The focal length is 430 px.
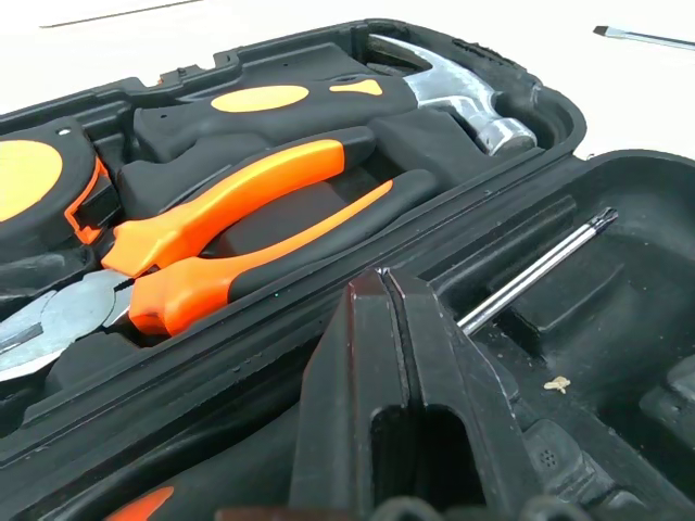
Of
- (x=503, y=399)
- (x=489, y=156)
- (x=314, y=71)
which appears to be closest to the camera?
(x=503, y=399)

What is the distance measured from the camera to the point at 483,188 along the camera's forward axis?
0.137 metres

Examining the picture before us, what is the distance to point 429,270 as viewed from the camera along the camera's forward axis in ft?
0.379

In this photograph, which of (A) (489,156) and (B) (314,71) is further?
(B) (314,71)

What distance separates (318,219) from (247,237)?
2.3 centimetres

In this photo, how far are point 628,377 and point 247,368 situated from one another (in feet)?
0.329

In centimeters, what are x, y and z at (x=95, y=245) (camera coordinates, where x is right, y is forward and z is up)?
(-8.1, 13.5, 0.5)

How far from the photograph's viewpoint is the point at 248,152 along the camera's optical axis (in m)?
0.152

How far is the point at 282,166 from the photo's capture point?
0.478ft

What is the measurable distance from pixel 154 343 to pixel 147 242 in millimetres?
29

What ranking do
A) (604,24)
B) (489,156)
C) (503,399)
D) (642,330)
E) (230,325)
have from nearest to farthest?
(503,399) → (230,325) → (642,330) → (489,156) → (604,24)

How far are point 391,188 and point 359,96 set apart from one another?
59 mm

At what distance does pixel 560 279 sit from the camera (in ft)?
0.425

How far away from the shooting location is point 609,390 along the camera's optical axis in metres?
0.113

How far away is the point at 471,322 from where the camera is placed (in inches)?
4.41

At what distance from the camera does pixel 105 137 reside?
0.170m

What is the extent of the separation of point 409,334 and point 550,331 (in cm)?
7.0

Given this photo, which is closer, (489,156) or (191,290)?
(191,290)

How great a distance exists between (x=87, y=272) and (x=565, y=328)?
0.139m

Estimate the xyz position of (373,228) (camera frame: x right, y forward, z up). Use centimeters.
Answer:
(0.7, 12.6, 1.0)

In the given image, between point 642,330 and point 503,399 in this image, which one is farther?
point 642,330

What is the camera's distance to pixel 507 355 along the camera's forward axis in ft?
0.395

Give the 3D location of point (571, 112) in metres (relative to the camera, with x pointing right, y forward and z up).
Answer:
(0.089, 0.170, 0.060)
